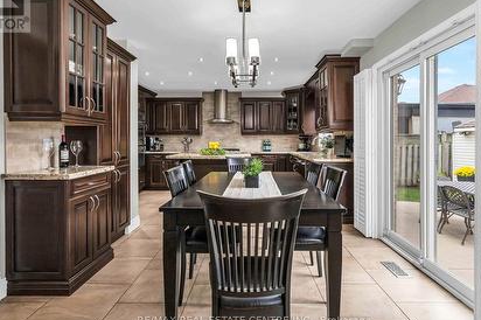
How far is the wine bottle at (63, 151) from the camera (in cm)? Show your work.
Edges: (64, 134), (64, 167)
Actual size ~ 29.9 cm
Size in pixels = 167 - 134 = 33 px
Focal length ~ 360 px
Distance from the camera = focal length * actual size / size in pixels = 360 * 29.9 / 33 = 326.2 cm
